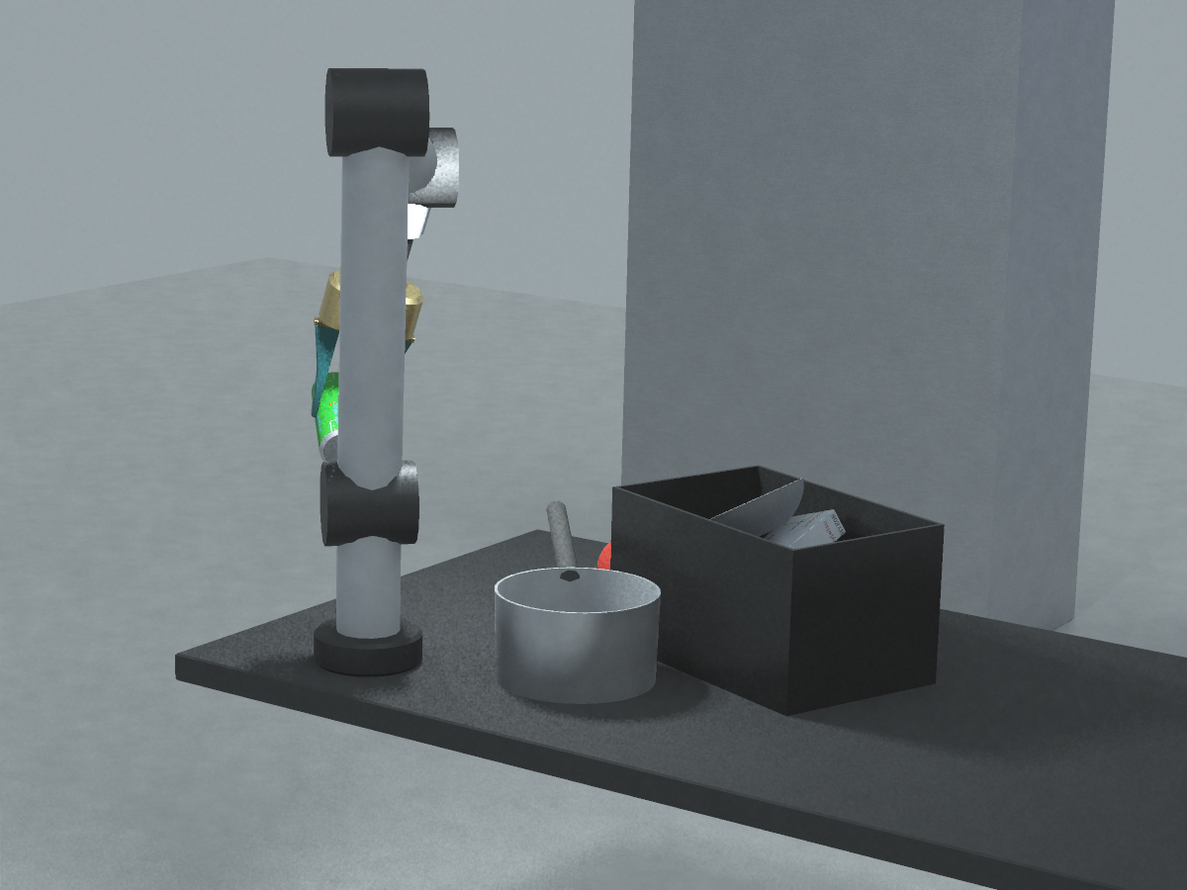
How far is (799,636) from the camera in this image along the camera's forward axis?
272.1 cm

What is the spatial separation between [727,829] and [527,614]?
1.465m

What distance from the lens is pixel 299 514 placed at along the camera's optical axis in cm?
588.9

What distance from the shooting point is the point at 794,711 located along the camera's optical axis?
8.981 ft

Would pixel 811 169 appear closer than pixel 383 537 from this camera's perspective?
No

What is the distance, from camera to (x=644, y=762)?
8.491 ft

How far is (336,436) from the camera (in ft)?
10.049

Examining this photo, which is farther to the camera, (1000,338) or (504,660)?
(1000,338)

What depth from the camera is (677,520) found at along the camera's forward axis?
111.93 inches

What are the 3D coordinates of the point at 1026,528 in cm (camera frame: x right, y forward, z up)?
(78.6, 500.4, -15.2)

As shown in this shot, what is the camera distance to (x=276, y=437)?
6599 mm

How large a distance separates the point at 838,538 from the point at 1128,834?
54.0 centimetres

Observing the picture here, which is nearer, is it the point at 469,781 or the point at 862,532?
the point at 862,532

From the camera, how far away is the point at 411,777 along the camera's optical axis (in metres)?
4.314

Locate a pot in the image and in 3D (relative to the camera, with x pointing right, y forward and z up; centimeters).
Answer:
[575,640], at (-1.8, 273.7, -19.4)

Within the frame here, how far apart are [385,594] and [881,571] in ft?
1.665

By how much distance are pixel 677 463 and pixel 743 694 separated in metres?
2.457

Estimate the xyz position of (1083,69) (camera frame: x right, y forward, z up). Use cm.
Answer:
(87.5, 492.0, 67.0)
